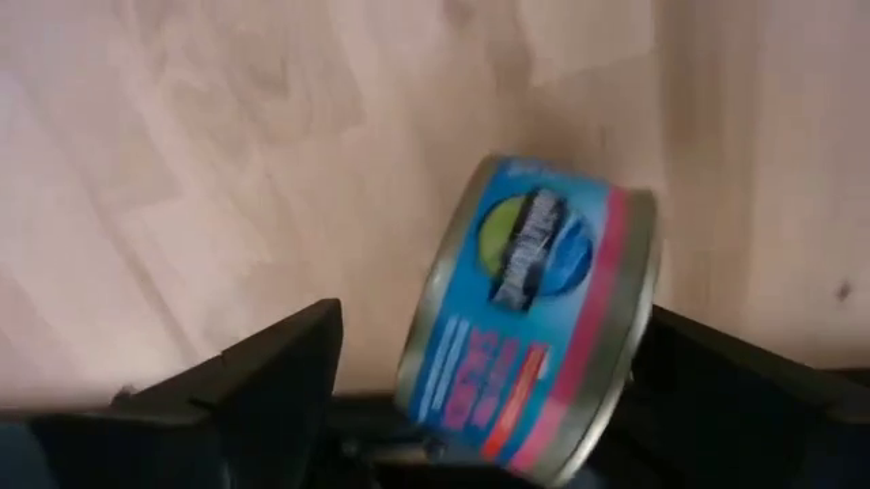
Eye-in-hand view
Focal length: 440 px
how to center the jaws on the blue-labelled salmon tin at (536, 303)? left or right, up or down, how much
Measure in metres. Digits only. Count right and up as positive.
(0.009, 0.016)
